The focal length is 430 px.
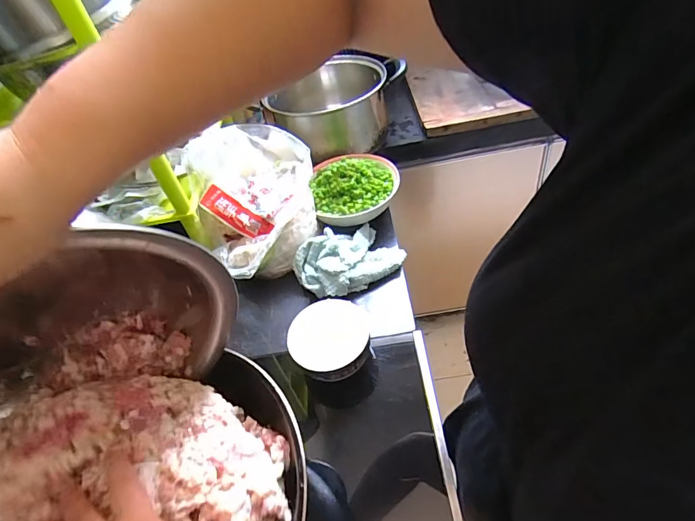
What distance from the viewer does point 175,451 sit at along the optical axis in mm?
345

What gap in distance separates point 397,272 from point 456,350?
901 millimetres

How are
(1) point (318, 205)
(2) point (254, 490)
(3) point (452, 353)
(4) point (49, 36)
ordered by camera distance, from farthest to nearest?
(3) point (452, 353)
(1) point (318, 205)
(4) point (49, 36)
(2) point (254, 490)

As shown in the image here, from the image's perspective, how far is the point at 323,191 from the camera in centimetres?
73.9

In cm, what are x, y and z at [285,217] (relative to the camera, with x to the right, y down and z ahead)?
(-9.6, -6.6, 66.5)

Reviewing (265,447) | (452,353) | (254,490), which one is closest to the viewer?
(254,490)

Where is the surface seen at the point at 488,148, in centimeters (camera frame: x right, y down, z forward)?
(31.7, -25.0, 95.8)

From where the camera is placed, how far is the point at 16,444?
32.6cm

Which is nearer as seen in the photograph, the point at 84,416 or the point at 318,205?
the point at 84,416

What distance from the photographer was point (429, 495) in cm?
86.4

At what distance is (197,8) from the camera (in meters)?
0.239

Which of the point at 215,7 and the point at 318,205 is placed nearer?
the point at 215,7

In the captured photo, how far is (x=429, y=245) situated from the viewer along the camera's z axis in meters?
1.638

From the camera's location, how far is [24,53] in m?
0.547

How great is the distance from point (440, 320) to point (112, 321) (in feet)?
4.098

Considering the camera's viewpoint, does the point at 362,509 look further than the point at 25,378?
Yes

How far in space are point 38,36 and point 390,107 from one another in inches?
26.41

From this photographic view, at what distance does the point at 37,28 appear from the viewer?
0.542 m

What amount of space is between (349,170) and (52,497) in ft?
1.905

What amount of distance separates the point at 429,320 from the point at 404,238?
12.28 inches

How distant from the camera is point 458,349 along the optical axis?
1.470 m

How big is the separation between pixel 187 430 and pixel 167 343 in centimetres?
8.9

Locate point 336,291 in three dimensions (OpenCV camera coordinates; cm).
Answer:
(-1.6, 4.7, 63.6)
